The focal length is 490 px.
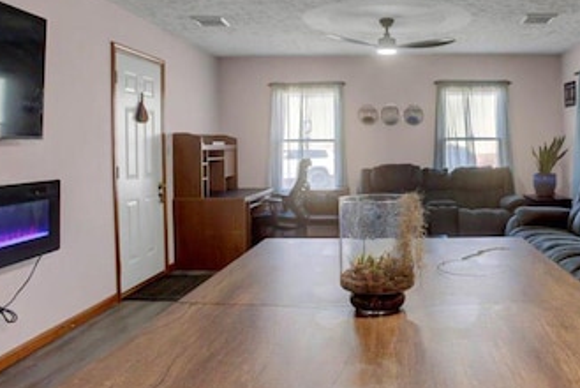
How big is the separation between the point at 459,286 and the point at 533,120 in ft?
16.6

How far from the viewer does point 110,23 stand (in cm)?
424

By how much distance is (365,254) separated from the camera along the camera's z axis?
4.65ft

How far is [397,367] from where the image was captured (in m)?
1.06

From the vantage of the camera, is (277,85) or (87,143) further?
(277,85)

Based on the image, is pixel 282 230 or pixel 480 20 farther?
pixel 282 230

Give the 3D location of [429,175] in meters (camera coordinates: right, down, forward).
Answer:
(1.75, -0.23, 5.93)

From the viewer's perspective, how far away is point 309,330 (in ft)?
4.33

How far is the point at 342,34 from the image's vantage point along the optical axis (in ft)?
11.0

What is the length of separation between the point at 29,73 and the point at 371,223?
265 cm

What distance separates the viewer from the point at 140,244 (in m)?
4.88

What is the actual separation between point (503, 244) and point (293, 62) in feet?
15.3

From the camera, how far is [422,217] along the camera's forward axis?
4.67ft

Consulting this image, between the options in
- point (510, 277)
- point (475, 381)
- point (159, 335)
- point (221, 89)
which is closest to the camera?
point (475, 381)

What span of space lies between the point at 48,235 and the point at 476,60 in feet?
16.0

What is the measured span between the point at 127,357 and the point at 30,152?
8.59 ft

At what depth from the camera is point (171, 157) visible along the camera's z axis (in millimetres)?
5409

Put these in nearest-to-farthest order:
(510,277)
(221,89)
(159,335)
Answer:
(159,335), (510,277), (221,89)

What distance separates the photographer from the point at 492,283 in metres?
1.62

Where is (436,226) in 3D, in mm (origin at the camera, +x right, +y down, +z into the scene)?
(1664, 370, 5392)

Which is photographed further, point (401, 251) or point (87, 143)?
point (87, 143)

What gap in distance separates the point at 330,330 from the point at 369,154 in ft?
17.0

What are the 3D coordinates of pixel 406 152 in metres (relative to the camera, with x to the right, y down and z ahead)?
(1.53, -0.54, 6.23)
